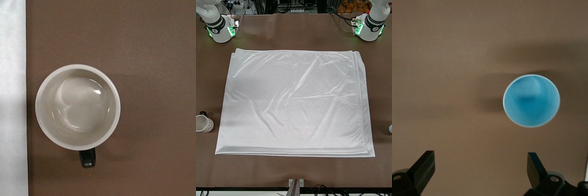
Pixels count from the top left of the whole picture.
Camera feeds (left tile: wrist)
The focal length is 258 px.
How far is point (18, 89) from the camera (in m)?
0.367
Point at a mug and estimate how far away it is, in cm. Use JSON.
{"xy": [78, 107], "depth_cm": 36.9}
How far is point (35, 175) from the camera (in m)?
0.391
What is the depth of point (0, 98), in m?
0.370
